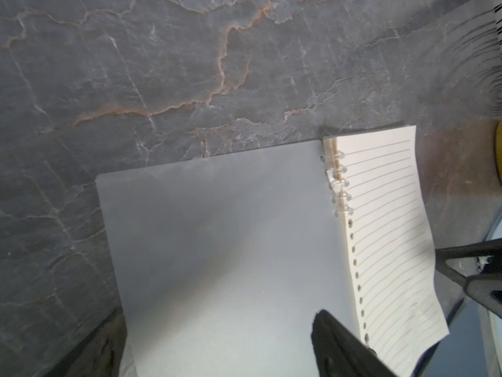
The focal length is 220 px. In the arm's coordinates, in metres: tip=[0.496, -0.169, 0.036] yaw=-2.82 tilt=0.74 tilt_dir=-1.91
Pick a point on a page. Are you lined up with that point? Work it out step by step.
Page: pixel (389, 239)
Where the gripper would land, going straight down: (198, 297)
Error right in the image ~ 0.185 m
Error up in the image ~ 0.018 m
Image right, in the arm's axes = (cos(yaw), sin(yaw)) = (cos(-2.82), sin(-2.82)) = (-0.949, -0.316)
Image up, in the arm's axes = (-sin(yaw), cos(yaw)) = (0.316, -0.949)
Move = error right * image right + error up * image up = 0.185 * (-0.949, -0.316) + 0.018 * (0.316, -0.949) = (-0.170, -0.076) m
Goal = tip + move = (0.496, -0.169) + (-0.170, -0.076) = (0.326, -0.245) m
Distance to move = sqrt((-0.170)**2 + (-0.076)**2) = 0.186 m
Lined up (within 0.02 m)? 0.186 >= 0.02, so no
